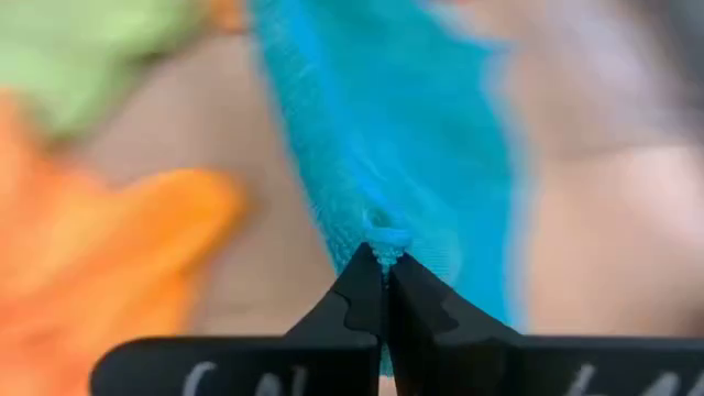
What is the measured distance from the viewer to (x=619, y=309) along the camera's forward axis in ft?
0.999

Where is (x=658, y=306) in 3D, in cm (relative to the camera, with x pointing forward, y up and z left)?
(30.9, -9.3, -26.7)

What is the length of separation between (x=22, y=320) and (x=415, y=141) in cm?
31.8

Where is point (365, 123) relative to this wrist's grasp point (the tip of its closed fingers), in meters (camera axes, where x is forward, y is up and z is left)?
(0.175, 0.078, 0.000)

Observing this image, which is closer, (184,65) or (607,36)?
(184,65)

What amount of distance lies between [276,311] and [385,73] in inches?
8.21

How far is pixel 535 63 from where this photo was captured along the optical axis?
326 mm

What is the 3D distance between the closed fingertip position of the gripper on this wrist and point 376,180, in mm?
179

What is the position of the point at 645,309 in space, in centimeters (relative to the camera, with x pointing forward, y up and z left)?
(30.7, -9.6, -25.4)

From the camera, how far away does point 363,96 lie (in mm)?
286

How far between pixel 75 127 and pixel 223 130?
0.366 ft

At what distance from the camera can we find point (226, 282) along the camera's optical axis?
0.271 m

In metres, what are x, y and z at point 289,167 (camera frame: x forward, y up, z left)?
(0.288, 0.025, 0.050)

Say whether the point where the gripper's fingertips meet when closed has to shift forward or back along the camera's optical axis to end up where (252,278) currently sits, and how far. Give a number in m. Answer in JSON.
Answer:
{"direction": "forward", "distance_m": 0.164}

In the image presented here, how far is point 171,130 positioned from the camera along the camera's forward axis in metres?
0.281

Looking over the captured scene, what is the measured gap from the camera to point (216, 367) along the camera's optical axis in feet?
0.114

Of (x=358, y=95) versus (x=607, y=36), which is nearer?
(x=358, y=95)

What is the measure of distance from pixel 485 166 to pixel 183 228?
246mm

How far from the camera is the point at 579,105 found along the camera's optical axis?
0.325m

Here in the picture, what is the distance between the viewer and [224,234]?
273 millimetres

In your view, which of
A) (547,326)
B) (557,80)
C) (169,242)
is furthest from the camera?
(557,80)

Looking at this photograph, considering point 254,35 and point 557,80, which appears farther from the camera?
point 557,80

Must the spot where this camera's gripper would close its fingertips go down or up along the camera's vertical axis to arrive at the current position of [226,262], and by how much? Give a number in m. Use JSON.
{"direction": "down", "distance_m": 0.030}

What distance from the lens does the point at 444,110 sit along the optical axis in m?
0.299

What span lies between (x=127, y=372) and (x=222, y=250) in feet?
0.827

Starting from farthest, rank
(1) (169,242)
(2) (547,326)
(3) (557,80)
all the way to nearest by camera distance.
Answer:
(3) (557,80) → (2) (547,326) → (1) (169,242)

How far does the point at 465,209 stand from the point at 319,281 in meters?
0.131
